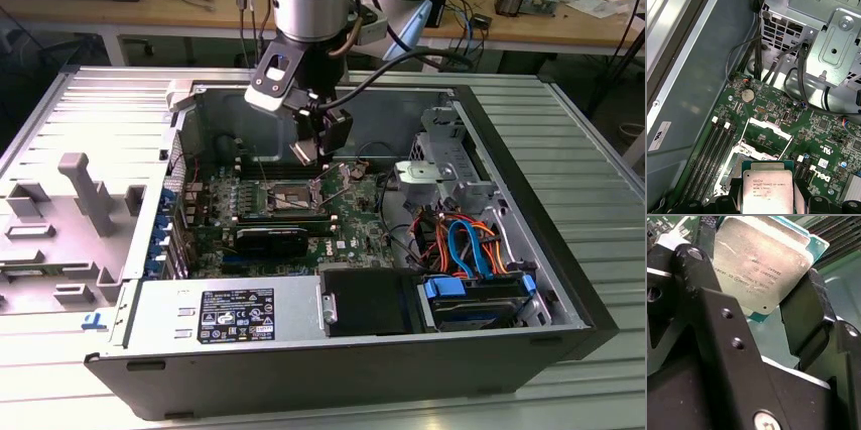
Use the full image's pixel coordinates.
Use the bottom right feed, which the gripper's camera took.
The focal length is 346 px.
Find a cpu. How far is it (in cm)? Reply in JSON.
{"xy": [760, 267], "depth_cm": 15.1}
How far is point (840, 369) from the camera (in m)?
0.102
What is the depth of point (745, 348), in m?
0.083
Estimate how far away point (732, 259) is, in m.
0.149
